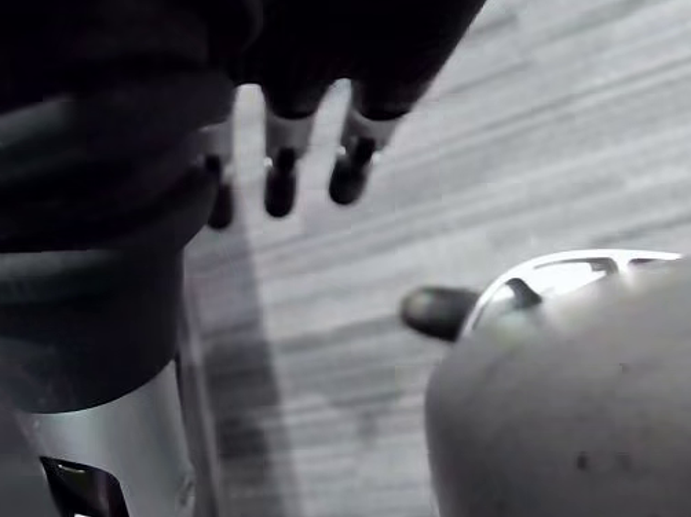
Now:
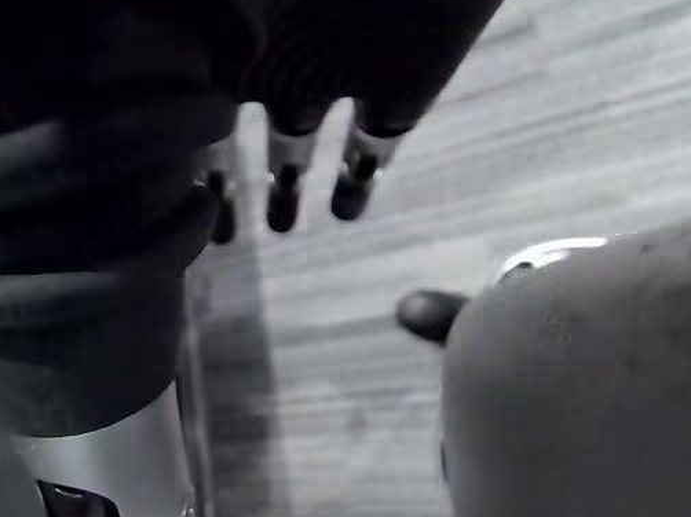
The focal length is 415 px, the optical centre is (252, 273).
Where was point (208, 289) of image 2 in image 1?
[204, 299]
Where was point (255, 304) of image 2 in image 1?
[254, 311]
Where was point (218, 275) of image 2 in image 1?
[214, 283]
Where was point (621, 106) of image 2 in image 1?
[609, 91]
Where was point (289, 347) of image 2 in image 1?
[291, 354]
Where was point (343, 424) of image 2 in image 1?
[352, 431]
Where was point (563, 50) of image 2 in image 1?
[547, 39]
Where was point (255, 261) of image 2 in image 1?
[252, 267]
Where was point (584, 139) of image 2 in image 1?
[575, 125]
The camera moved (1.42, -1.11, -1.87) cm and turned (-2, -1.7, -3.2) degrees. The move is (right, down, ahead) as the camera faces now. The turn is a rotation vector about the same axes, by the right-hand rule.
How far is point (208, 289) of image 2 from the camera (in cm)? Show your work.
Match in image 1: (204, 299)
Lens distortion: small
With the camera's turn undone = (204, 299) rotated by (2, 1.7, 3.2) degrees = (216, 282)
Shift in x = 216 - 208 = 8 px, too small to triangulate
Estimated depth ≈ 68.4 cm
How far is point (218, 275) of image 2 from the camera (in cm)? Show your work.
Match in image 1: (214, 283)
Lens distortion: small
With the camera's turn undone = (214, 283) rotated by (2, 1.7, 3.2) degrees = (226, 267)
Shift in x = 226 - 218 = 8 px, too small to triangulate
Estimated depth ≈ 67.9 cm
